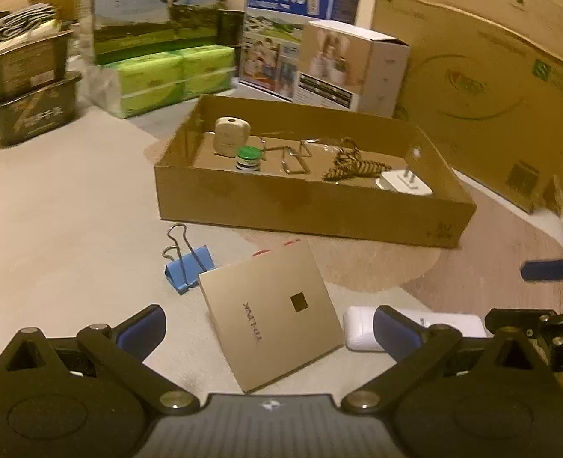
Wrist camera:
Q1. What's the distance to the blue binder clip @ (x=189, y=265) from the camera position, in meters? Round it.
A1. 0.26

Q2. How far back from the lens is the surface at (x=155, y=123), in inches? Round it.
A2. 19

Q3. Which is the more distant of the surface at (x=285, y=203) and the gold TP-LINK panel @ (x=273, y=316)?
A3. surface at (x=285, y=203)

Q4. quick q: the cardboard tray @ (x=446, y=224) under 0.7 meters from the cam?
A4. yes

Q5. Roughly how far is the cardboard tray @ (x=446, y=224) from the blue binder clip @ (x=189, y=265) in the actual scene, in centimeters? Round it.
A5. 26

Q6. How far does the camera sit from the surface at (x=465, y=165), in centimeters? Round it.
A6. 49

